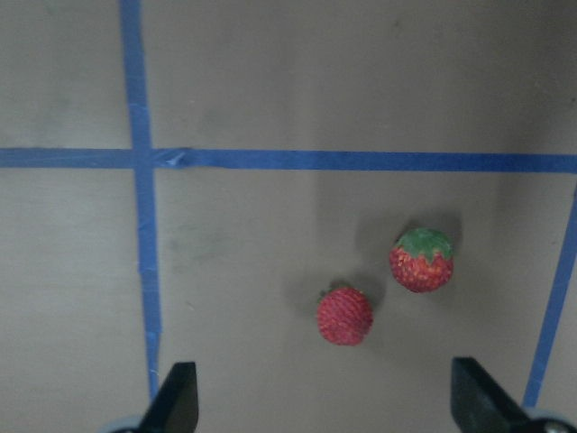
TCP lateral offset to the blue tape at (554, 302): 144 mm to the right
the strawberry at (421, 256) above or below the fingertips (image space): above
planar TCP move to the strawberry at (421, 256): 52 mm to the right / 34 mm up
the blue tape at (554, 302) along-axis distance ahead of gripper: 89 mm
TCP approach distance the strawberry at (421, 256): 50 mm
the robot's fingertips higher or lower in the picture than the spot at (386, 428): higher
